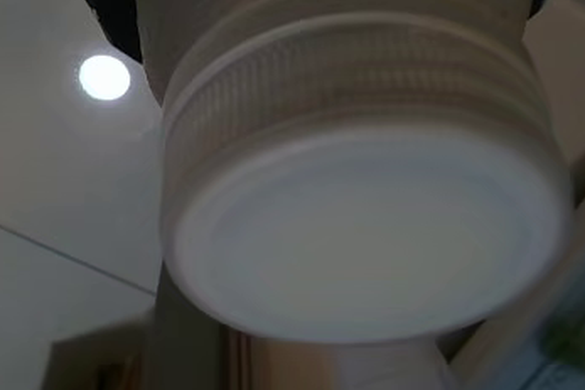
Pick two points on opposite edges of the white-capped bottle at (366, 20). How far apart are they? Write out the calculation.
Actual span ≈ 4.0 cm
Endpoints: (142, 44), (529, 4)
Apparent span = √((529 − 142)² + (44 − 4)²) = 389 px
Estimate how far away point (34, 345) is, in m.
0.831
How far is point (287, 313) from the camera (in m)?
0.071
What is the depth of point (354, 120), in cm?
5.3
